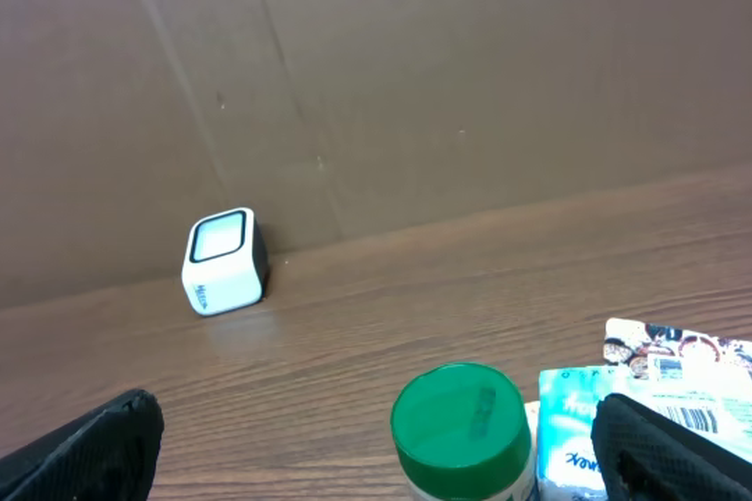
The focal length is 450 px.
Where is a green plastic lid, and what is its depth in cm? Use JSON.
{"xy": [460, 430], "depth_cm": 20.9}
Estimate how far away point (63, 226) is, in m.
0.717
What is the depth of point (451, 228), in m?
0.599
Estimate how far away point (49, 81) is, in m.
0.608
